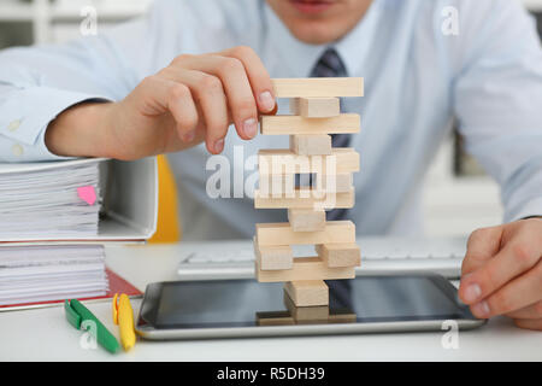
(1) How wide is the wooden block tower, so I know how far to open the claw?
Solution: 6.9 centimeters
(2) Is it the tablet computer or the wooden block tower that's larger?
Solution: The tablet computer
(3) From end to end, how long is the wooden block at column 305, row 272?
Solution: 7.4 centimeters
